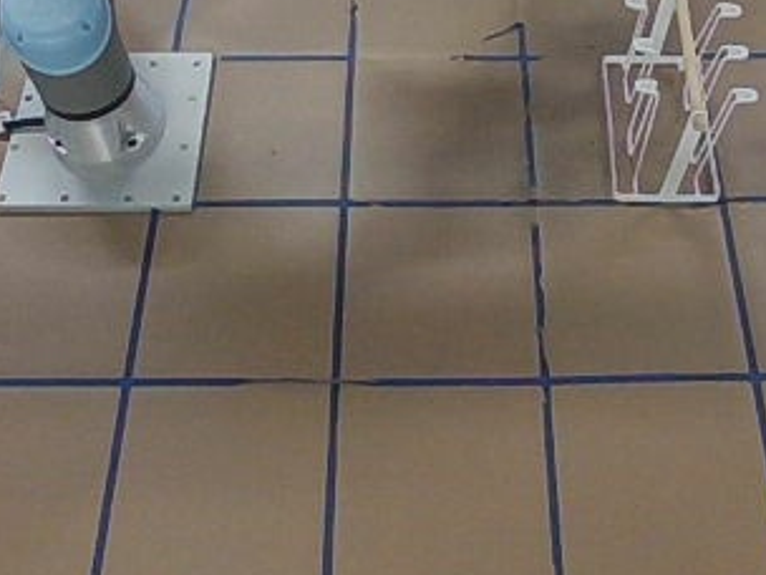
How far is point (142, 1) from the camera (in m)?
1.354
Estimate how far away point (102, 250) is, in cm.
114.9
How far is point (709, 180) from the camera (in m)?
1.184
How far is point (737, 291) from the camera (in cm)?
111.5
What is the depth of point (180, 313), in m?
1.108
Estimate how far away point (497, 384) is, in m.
1.060
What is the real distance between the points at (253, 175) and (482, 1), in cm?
43.0
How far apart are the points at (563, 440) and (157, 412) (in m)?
0.456
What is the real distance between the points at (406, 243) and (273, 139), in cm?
23.8
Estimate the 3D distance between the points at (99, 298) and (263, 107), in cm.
33.4
